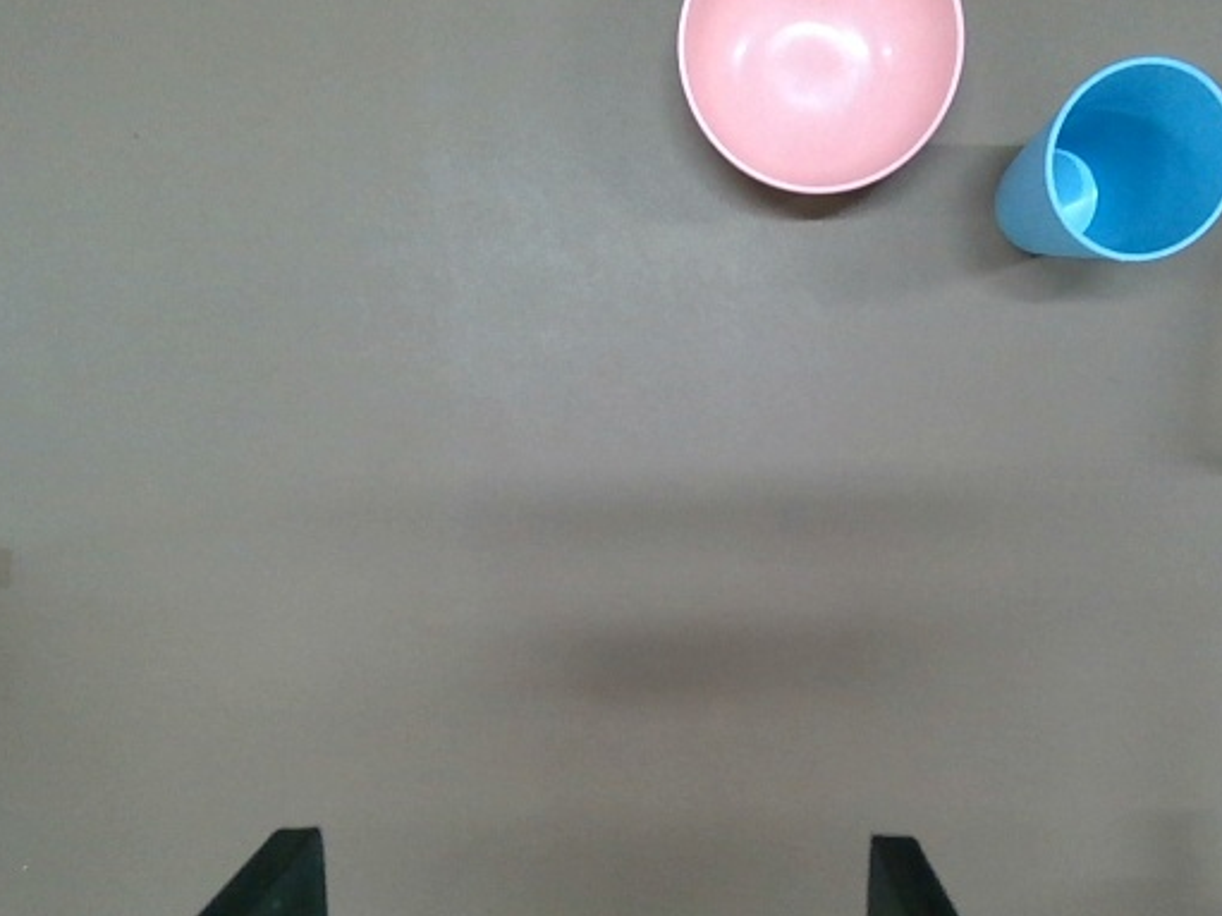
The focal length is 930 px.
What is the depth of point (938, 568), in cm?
53.0
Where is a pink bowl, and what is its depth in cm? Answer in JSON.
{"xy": [816, 46], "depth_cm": 46.8}
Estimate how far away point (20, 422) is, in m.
0.521
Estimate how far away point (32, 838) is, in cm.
56.5
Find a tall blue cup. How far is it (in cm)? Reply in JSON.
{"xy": [1125, 180], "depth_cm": 46.6}
